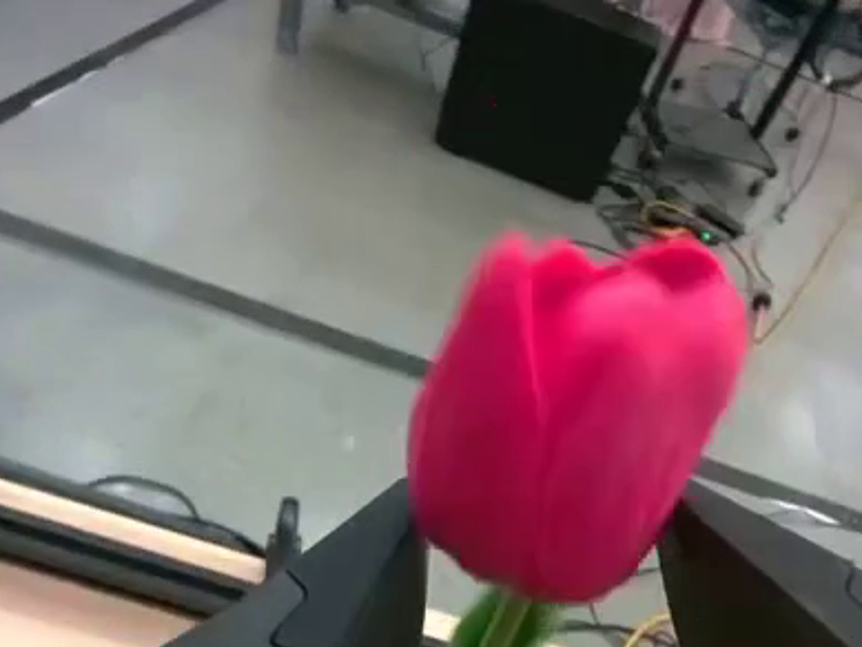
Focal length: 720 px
[request] In the gripper frame, what is the left/right and up/down move toward the green stem?
[reply] Shift 1.0 centimeters left and 1.4 centimeters down.
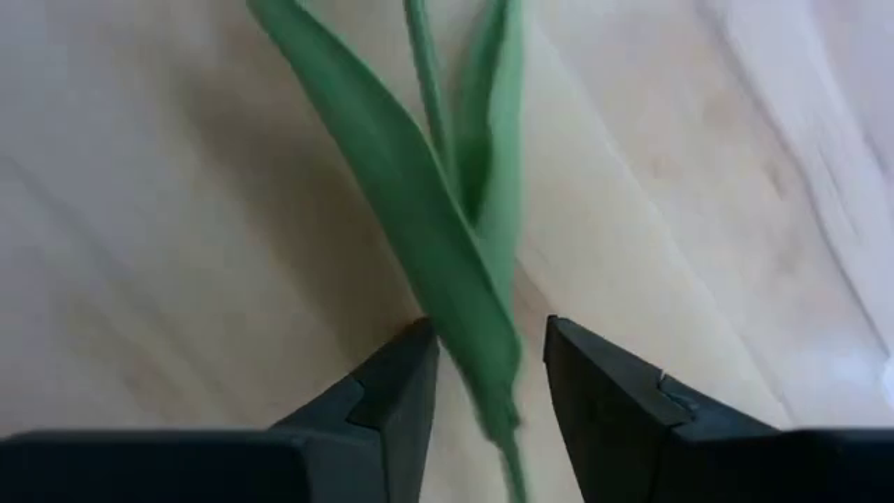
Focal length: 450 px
[request] In the gripper frame, what is the left/right and up/down move toward the long leaf at (475, 315)?
[reply] Shift 0.4 centimeters left and 0.2 centimeters up.
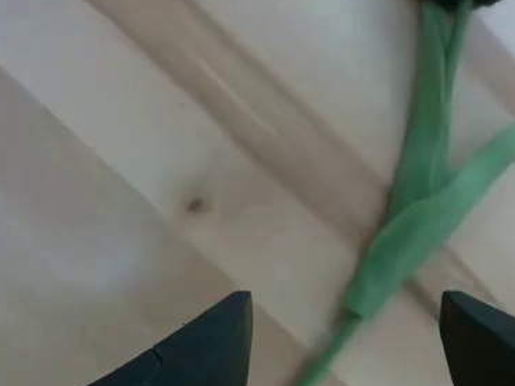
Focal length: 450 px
[request] In the gripper frame, what is the left/right and up/down move toward the green stem at (408, 228)?
[reply] Shift 2.1 centimeters right and 0.4 centimeters up.
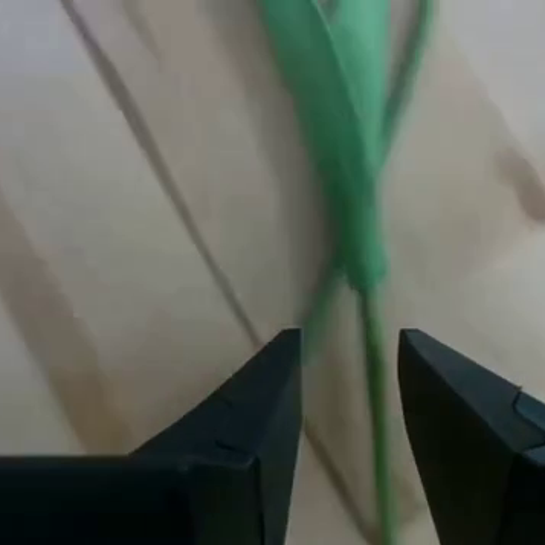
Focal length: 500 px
[request] In the gripper frame, what is the left/right and up/down move toward the thin green stem at (373, 367)?
[reply] Shift 0.3 centimeters right and 0.7 centimeters down.
